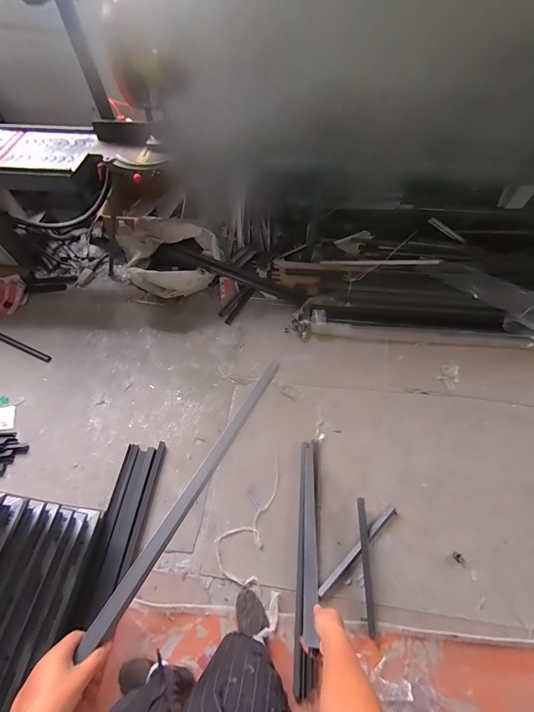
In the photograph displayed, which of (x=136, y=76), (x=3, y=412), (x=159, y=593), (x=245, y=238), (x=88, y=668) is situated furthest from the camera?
(x=245, y=238)

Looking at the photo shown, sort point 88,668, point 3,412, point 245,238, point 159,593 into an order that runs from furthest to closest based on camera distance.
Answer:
1. point 245,238
2. point 3,412
3. point 159,593
4. point 88,668

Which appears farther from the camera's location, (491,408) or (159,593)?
(491,408)

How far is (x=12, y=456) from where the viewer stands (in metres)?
1.429

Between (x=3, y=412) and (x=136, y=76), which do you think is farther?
(x=3, y=412)

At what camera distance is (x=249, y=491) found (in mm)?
1336

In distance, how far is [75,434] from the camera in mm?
1484

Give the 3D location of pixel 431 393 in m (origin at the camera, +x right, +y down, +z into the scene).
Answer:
(0.825, 0.187, 1.552)

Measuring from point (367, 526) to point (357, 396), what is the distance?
57.9cm

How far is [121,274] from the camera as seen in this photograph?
193.6 cm

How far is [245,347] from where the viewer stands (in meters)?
1.693

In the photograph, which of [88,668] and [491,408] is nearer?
[88,668]

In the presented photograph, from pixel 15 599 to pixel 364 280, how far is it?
1842 mm

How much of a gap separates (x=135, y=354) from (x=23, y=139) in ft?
3.809

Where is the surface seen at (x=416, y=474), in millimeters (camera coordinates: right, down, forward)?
(666, 529, 1381)

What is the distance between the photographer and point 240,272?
1.840 m

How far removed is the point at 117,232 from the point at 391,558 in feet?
7.013

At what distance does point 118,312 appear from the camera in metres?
1.873

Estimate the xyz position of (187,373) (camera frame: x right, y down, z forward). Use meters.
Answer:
(-0.415, 0.090, 1.616)

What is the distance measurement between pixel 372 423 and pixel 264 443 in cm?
53.8

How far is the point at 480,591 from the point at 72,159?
247.9 cm

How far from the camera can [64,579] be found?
1.035 meters

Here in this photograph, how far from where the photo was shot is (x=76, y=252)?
2017 mm
